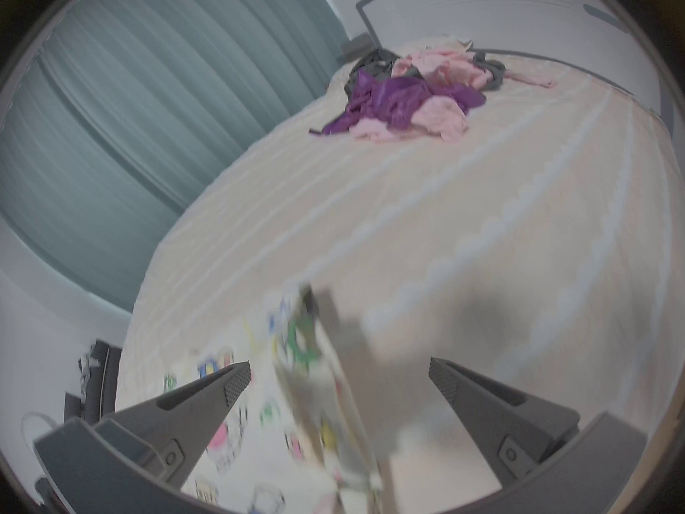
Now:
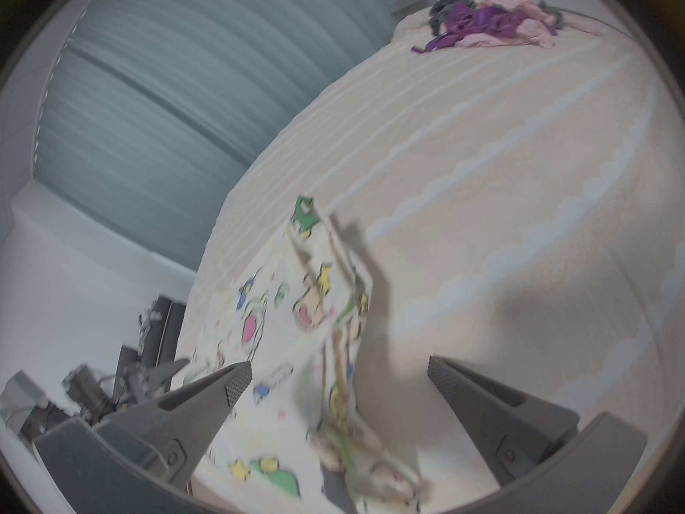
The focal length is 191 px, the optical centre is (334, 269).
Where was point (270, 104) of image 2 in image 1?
[202, 151]
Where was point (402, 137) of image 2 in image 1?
[226, 316]
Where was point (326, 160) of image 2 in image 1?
[195, 293]
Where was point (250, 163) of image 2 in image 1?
[181, 208]
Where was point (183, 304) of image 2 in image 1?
[118, 351]
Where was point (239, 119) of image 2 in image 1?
[171, 164]
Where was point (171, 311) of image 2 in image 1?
[107, 356]
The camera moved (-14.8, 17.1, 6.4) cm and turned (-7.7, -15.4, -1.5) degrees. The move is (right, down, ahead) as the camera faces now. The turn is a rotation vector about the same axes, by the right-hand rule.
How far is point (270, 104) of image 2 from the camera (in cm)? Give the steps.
In image 1: (202, 151)
Lens distortion: too large to triangulate
Estimated depth: about 101.6 cm
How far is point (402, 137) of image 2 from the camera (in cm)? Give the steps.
In image 1: (226, 316)
Lens distortion: too large to triangulate
Estimated depth: about 18.2 cm
